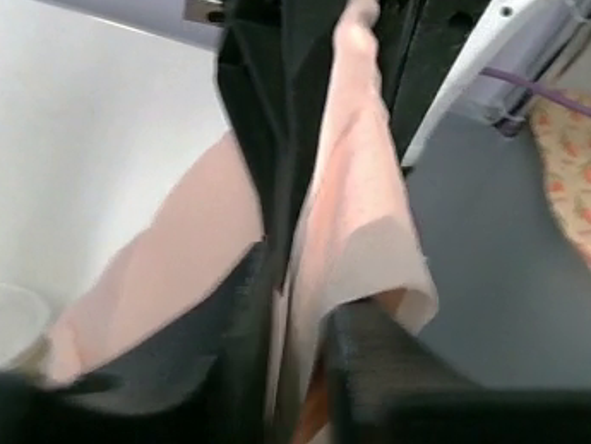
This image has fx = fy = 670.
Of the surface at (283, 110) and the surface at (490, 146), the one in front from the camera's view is the surface at (283, 110).
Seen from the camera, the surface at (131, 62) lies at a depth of 29 inches.
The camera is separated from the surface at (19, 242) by 22 inches.
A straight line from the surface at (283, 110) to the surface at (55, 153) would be 20 inches long.
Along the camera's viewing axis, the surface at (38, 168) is 24 inches out.
